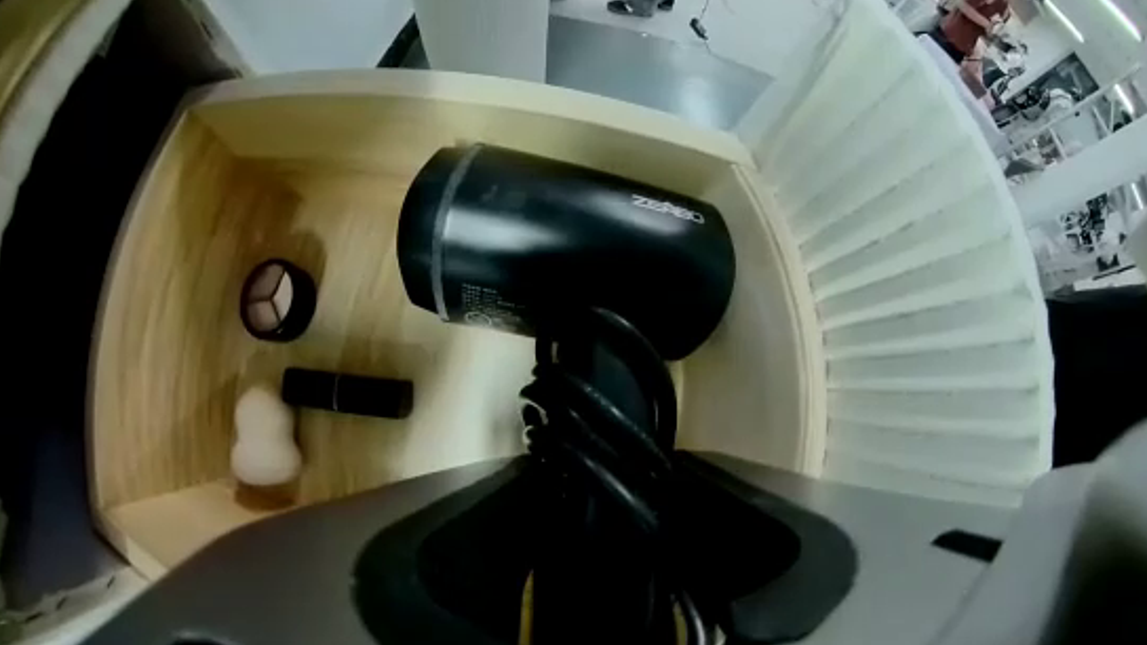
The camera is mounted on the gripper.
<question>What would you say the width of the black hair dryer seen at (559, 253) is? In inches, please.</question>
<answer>2.1 in</answer>
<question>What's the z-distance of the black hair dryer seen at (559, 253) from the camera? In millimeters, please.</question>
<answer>107 mm</answer>
